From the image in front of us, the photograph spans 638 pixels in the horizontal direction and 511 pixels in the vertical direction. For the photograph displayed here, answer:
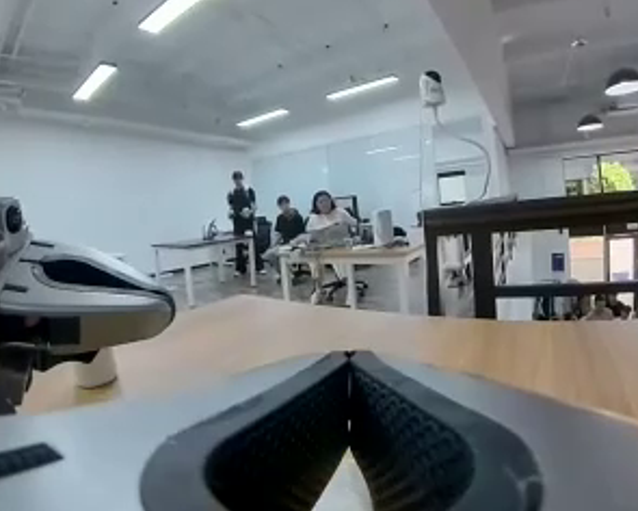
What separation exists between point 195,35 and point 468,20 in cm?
370.5

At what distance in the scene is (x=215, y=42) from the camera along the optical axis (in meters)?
4.038

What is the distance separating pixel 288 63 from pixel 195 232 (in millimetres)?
3602

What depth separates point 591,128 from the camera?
424.4 cm

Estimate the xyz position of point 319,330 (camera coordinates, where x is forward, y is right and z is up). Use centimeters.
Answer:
(81.1, -0.1, -18.3)

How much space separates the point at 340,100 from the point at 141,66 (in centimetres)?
345.0

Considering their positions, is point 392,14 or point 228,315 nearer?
point 228,315

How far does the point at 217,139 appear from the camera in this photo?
642.7 centimetres

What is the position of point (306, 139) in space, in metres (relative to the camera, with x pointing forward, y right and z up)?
(5.761, -0.262, 2.109)

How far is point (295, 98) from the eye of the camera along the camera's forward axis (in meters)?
5.767

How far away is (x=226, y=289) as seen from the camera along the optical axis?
473.5cm

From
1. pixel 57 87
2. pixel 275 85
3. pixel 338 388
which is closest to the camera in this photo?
pixel 338 388

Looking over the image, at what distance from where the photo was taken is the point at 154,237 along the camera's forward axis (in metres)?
5.767

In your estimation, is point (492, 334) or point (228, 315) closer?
point (492, 334)

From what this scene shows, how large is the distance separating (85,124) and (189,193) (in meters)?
2.248

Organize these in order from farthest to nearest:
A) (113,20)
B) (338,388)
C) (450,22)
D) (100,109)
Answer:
(100,109) → (113,20) → (450,22) → (338,388)

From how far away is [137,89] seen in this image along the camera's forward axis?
494.2 centimetres

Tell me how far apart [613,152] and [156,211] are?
8.329 metres

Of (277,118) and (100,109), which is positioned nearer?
(100,109)

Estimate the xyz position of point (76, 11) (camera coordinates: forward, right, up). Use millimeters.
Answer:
(2779, -2965, 2697)

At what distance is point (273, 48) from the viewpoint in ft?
14.441

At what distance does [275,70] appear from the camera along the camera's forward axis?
512.1 centimetres

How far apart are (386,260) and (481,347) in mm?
1274
